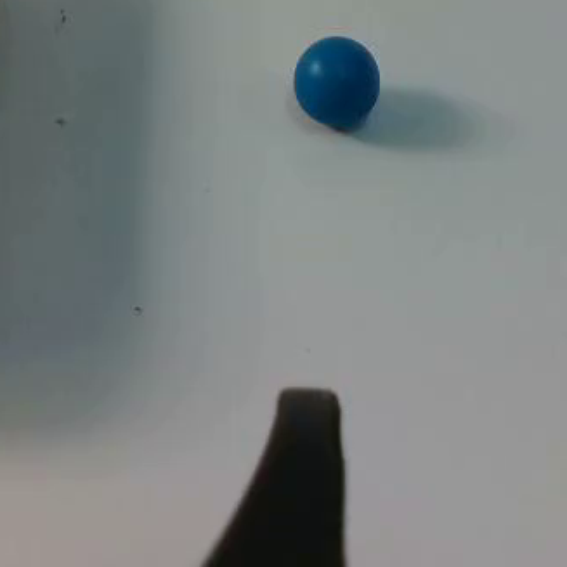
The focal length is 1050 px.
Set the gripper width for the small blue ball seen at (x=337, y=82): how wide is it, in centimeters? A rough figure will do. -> approx. 4cm
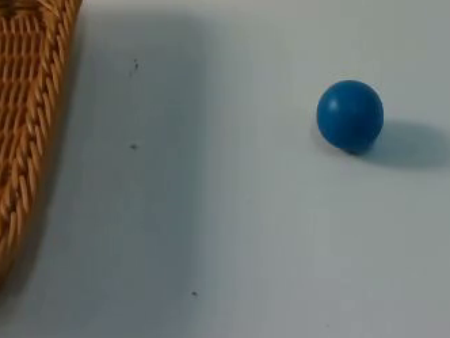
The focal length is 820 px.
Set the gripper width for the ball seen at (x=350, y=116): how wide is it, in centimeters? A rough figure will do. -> approx. 4cm
